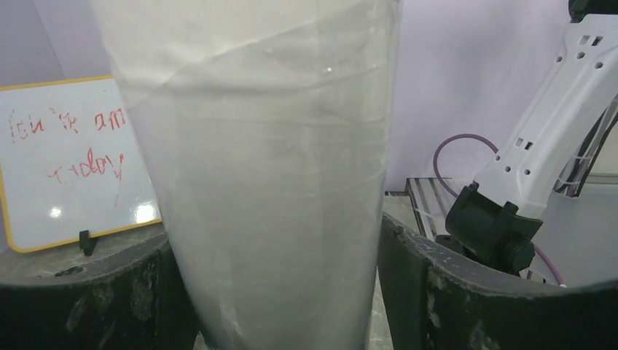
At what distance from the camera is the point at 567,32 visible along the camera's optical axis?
1.006 ft

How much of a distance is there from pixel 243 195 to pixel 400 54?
0.563 m

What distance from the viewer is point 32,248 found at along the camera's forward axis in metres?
0.504

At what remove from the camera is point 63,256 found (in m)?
0.510

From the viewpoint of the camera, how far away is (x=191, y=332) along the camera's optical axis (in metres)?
0.114

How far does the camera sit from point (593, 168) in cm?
65.3

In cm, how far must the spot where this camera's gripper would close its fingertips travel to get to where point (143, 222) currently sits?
49.5

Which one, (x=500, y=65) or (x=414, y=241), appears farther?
(x=500, y=65)

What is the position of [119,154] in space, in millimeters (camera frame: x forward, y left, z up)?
(555, 336, 40)

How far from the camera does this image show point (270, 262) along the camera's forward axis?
82 mm

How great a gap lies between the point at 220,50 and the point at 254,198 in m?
0.033

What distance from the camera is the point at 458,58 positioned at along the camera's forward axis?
55.4 cm

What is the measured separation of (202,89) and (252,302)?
0.192 feet

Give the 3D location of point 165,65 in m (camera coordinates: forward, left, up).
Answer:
(0.064, 0.029, 0.023)

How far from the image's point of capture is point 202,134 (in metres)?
0.068

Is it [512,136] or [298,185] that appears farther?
[512,136]

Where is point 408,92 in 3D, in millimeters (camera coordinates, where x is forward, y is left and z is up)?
(592, -189, 160)

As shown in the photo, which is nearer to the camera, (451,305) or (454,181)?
(451,305)

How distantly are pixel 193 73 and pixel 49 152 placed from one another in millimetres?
626

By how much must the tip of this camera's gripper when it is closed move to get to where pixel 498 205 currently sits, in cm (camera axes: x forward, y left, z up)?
(18.5, -21.0, -1.3)

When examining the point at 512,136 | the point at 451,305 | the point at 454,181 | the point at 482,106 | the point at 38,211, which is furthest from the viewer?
the point at 454,181

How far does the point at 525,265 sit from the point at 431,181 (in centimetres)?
33.5

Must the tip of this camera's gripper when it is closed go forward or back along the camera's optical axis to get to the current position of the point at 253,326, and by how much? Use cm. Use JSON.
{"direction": "back", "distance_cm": 5.8}

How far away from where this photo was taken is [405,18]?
52.9cm

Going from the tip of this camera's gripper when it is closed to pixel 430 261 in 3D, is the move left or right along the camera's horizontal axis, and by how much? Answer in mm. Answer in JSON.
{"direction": "right", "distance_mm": 39}

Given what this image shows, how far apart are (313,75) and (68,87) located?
2.165 feet

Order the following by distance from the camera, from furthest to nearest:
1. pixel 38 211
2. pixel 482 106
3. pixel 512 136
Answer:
1. pixel 482 106
2. pixel 38 211
3. pixel 512 136
